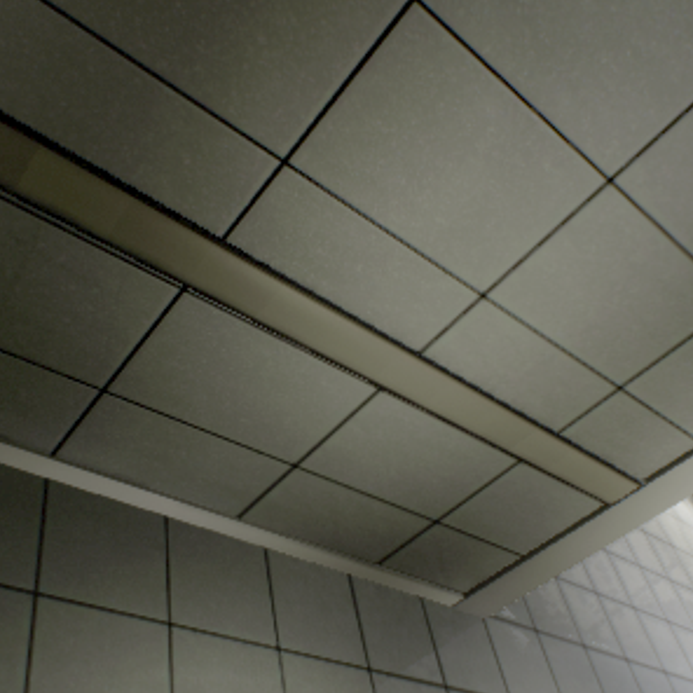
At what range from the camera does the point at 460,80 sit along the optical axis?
6.53 ft

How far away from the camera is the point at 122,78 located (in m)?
1.81

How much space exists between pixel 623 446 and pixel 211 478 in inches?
67.6

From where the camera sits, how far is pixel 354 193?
2.14 metres

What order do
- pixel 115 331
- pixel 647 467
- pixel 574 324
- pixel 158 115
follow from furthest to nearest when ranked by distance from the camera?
1. pixel 647 467
2. pixel 574 324
3. pixel 115 331
4. pixel 158 115

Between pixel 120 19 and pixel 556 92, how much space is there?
109 centimetres

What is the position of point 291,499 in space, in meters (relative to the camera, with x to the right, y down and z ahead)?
(-0.23, 0.64, 3.02)

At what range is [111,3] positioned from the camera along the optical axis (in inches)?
67.2

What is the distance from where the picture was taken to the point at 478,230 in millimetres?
2306

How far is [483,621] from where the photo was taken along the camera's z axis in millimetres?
3975

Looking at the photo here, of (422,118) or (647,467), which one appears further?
(647,467)

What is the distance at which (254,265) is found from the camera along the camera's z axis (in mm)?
2171

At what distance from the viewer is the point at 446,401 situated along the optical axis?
2.72 metres

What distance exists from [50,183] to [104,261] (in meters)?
0.29

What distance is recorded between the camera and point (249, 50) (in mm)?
1834

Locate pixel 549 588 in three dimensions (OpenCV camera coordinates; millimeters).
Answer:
(1291, 1580, 4760)

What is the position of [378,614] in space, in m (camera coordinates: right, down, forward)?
(0.14, 1.27, 3.40)

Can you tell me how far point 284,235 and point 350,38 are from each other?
55 cm

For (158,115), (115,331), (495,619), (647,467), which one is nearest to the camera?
(158,115)

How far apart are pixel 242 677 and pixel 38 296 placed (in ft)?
5.01

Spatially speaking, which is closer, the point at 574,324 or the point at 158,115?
the point at 158,115

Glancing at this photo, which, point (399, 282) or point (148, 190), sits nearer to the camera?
point (148, 190)

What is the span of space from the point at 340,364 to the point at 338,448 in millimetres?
492
